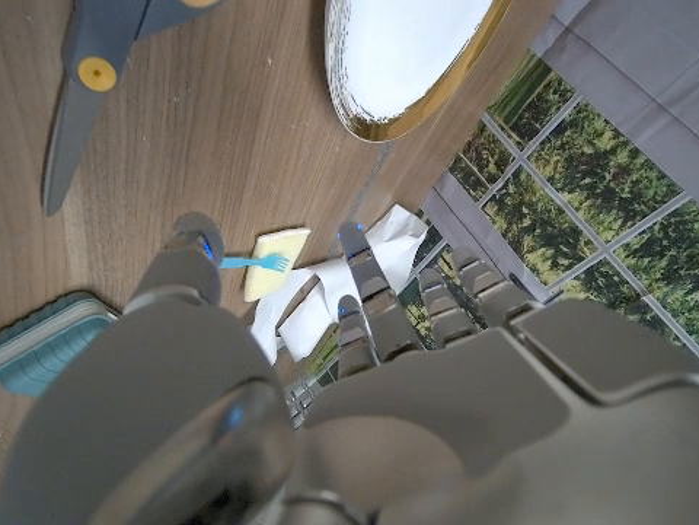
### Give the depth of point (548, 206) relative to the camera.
55.4 centimetres.

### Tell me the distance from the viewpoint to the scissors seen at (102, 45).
17.4 centimetres.

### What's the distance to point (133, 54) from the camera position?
19.6 centimetres.

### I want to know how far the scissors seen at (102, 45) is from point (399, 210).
50.2 centimetres.

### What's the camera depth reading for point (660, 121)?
43.5 centimetres.

